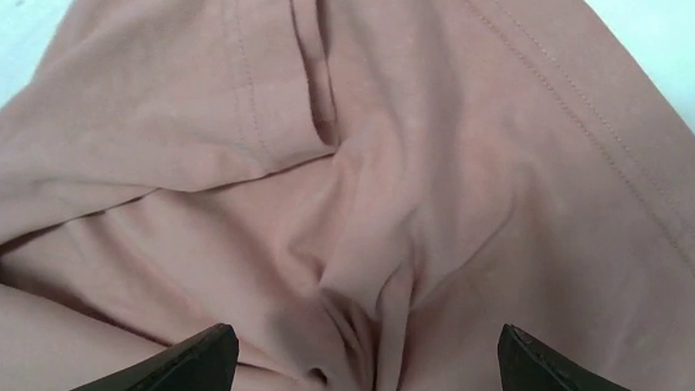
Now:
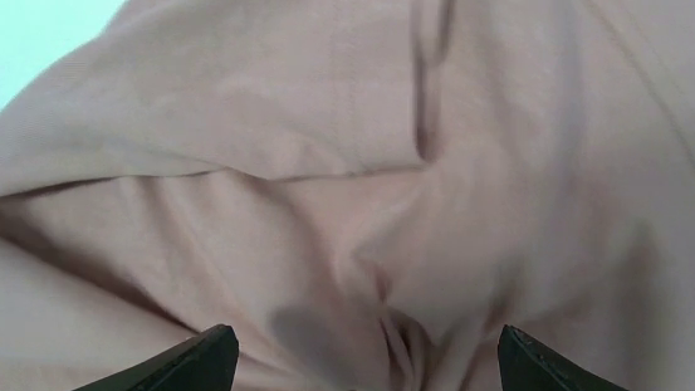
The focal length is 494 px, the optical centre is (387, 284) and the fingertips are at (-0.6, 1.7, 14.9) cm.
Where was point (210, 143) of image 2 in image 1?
[133, 168]
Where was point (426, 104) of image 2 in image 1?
[321, 96]
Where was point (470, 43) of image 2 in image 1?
[348, 32]
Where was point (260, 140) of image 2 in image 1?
[178, 157]
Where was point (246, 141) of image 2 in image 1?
[166, 160]
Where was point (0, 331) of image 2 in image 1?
out of view
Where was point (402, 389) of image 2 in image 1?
[359, 370]
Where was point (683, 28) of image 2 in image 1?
out of view
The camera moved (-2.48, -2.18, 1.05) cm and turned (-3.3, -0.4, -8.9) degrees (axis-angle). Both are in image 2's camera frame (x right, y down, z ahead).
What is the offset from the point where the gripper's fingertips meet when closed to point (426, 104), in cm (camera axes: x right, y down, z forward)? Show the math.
In image 1: (321, 96)
Lens distortion: small
Corrected for the turn = (321, 96) rotated by (3.3, 0.4, 8.9) degrees = (356, 55)
Disparity in x = 356 - 426 = -70 px
Pixels from centre = 356 - 387 = -31 px
Depth = (focal length * move right - pixels from centre * move ahead) / disparity = (494 * (-2.48) - (-31) * 1.05) / (-70) = (-1225.12 - (-32.55)) / (-70) = -1192.57 / (-70) = 17.0 cm
Right of the camera = (x - centre x) * depth / focal length = (426 - 387) * 17.0 / 494 = 1.3 cm
Down from the camera = (y - centre y) * depth / focal length = (104 - 284) * 17.0 / 494 = -6.2 cm
Offset = (right, down, depth) - fingertips = (1.3, -6.2, 17.0) - (-0.6, 1.7, 14.9) = (1.9, -7.9, 2.1) cm
Would closing now pinch that exact spot? no
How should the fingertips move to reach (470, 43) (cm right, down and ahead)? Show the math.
In image 1: (348, 32)
Lens distortion: small
Corrected for the turn = (348, 32) rotated by (3.3, 0.4, 8.9) degrees = (393, -8)
Disparity in x = 393 - 470 = -77 px
Pixels from centre = 393 - 387 = 6 px
Depth = (focal length * move right - pixels from centre * move ahead) / disparity = (494 * (-2.48) - 6 * 1.05) / (-77) = (-1225.12 - 6.3) / (-77) = -1231.42 / (-77) = 16.0 cm
Right of the camera = (x - centre x) * depth / focal length = (470 - 387) * 16.0 / 494 = 2.7 cm
Down from the camera = (y - centre y) * depth / focal length = (43 - 284) * 16.0 / 494 = -7.8 cm
Offset = (right, down, depth) - fingertips = (2.7, -7.8, 16.0) - (-0.6, 1.7, 14.9) = (3.3, -9.5, 1.1) cm
Would closing now pinch that exact spot? no
